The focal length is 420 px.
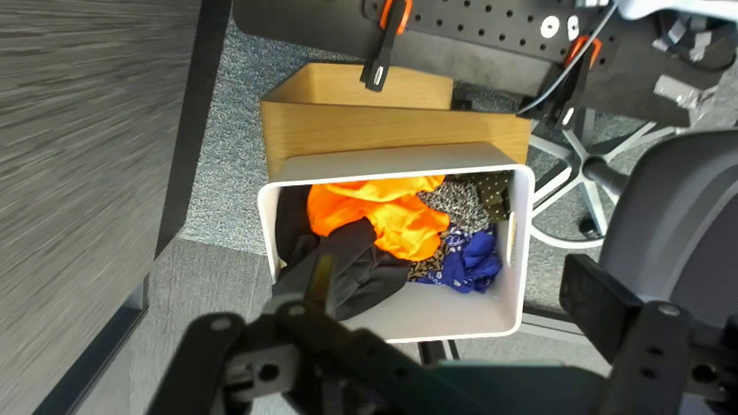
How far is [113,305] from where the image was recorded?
42.53 inches

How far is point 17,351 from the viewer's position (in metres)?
0.693

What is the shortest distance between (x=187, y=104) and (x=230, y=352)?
1.195 m

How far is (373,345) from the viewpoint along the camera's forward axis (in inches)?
3.64

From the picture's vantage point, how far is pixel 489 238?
73.3 centimetres

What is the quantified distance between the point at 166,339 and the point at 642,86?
6.237 ft

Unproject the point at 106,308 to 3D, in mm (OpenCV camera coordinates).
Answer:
(-650, 243, 1039)

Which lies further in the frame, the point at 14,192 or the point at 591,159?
the point at 591,159

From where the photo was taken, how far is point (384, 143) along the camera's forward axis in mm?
727

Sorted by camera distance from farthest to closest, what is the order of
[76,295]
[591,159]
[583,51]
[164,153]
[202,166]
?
[202,166] → [591,159] → [164,153] → [76,295] → [583,51]

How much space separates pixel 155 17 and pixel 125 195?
1.243 feet

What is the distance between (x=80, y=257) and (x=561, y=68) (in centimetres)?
88.0

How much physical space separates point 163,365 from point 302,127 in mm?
1633

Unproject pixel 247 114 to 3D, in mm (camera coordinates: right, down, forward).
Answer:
(-407, -313, 1395)

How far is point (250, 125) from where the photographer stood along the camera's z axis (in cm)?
141.2

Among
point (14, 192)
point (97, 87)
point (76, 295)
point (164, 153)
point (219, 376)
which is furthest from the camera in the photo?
point (164, 153)

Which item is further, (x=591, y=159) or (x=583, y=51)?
(x=591, y=159)

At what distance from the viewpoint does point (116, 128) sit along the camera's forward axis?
78.1 centimetres

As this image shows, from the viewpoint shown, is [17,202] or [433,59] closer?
[433,59]

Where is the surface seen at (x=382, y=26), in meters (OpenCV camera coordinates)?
(0.013, -0.211, 0.489)

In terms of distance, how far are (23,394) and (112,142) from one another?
1.586 ft

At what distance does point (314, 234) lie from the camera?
2.279 feet

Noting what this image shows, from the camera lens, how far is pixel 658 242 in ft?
2.063
